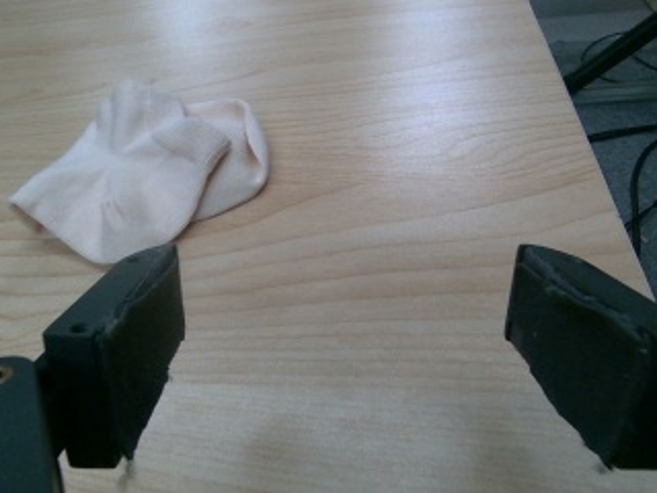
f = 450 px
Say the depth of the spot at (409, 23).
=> 251 millimetres.
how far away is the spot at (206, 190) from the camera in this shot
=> 186 millimetres.
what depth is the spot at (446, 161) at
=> 177 millimetres.
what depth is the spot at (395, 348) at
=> 132 millimetres.
